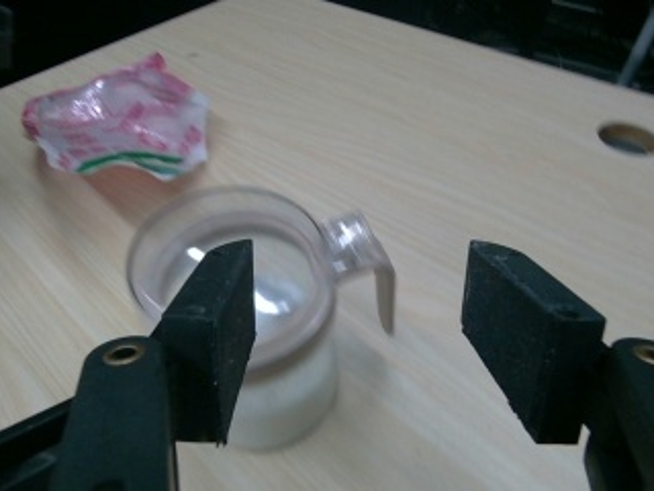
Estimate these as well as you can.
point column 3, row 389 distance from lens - 24.6cm
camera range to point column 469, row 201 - 33.5cm
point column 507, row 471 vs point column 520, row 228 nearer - point column 507, row 471
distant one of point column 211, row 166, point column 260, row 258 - point column 211, row 166
